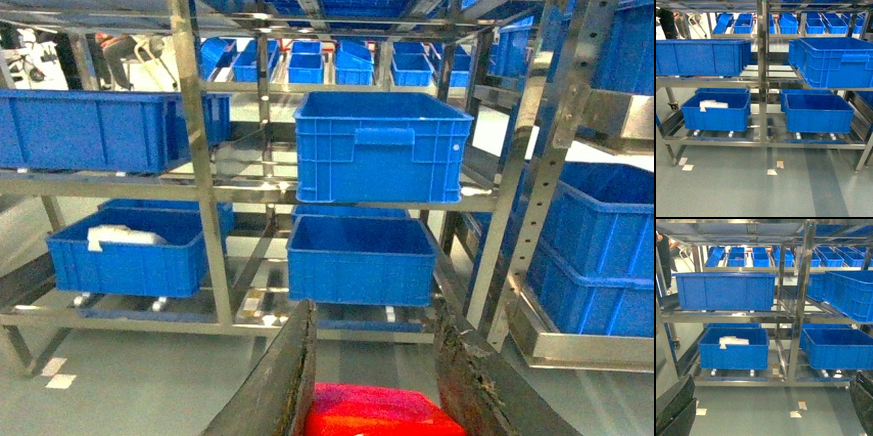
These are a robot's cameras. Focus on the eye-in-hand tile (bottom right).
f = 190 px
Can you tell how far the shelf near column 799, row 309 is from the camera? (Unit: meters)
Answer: 0.879
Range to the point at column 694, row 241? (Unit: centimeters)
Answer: 113.8
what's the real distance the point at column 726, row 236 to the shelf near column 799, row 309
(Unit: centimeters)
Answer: 52.2
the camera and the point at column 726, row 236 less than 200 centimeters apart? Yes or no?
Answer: yes
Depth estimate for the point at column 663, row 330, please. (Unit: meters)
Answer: 0.912
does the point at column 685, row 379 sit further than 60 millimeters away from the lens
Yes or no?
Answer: yes
